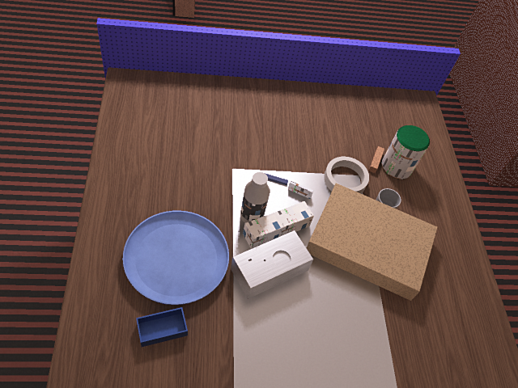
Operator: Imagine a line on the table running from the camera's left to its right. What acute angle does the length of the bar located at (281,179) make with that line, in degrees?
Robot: 15 deg
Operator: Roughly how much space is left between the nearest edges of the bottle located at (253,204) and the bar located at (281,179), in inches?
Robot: 2.9 inches
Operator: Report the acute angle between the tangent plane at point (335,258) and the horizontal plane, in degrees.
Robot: 89 deg
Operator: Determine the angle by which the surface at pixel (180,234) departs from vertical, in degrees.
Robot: 90 deg
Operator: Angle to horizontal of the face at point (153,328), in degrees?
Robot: 0 deg
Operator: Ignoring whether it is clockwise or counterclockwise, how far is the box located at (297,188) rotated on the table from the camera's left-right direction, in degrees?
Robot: 24 deg
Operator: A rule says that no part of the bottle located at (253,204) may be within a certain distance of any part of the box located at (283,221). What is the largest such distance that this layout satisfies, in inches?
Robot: 0.3 inches
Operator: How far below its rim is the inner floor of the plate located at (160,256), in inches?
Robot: 0.6 inches
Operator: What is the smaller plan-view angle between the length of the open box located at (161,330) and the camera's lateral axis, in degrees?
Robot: 17 deg
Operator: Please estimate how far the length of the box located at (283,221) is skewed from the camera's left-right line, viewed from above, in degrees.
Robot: 27 deg
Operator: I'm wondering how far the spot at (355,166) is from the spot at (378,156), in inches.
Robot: 2.6 inches
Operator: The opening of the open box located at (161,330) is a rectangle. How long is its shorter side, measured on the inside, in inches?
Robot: 1.6 inches
